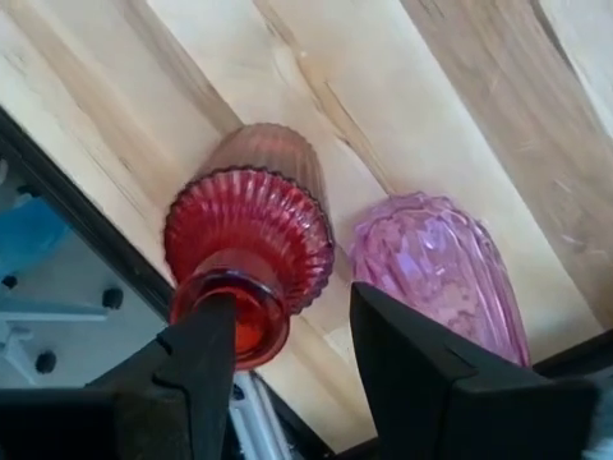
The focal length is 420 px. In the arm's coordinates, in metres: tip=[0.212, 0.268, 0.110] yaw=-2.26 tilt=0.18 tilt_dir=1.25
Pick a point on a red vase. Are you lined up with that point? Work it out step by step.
Red vase: pixel (248, 229)
Going straight down, the gripper lands at: (299, 274)
Gap right in the picture ≈ -0.016 m
Gap up in the picture ≈ 0.011 m
Picture right, in the arm's axes = (cos(yaw), sin(yaw)) = (cos(-2.26), sin(-2.26)) = (-0.636, -0.772)
Picture up, in the arm's axes = (-sin(yaw), cos(yaw)) = (0.772, -0.636)
Move = gap right * picture right + gap up * picture up = -0.016 * (-0.636, -0.772) + 0.011 * (0.772, -0.636) = (0.019, 0.005) m
Goal = tip + move = (0.212, 0.268) + (0.019, 0.005) = (0.231, 0.273) m
Length of the move = sqrt(0.019^2 + 0.005^2) = 0.01965 m
Lined up (within 0.02 m)? 0.01965 < 0.02, so yes
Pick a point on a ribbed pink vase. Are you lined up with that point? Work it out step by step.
Ribbed pink vase: pixel (423, 251)
Going straight down, the gripper lands at: (299, 274)
Gap right in the picture ≈ 0.053 m
Gap up in the picture ≈ -0.025 m, ignoring height (the point only appears above the landing spot because of the viewpoint)
Picture right, in the arm's axes = (cos(yaw), sin(yaw)) = (cos(-2.26), sin(-2.26)) = (-0.636, -0.772)
Picture up, in the arm's axes = (-sin(yaw), cos(yaw)) = (0.772, -0.636)
Move = gap right * picture right + gap up * picture up = 0.053 * (-0.636, -0.772) + (-0.025) * (0.772, -0.636) = (-0.053, -0.025) m
Goal = tip + move = (0.212, 0.268) + (-0.053, -0.025) = (0.159, 0.243) m
Length of the move = sqrt((-0.053)^2 + (-0.025)^2) = 0.059 m
Lined up (within 0.02 m)? 0.059 >= 0.02, so no
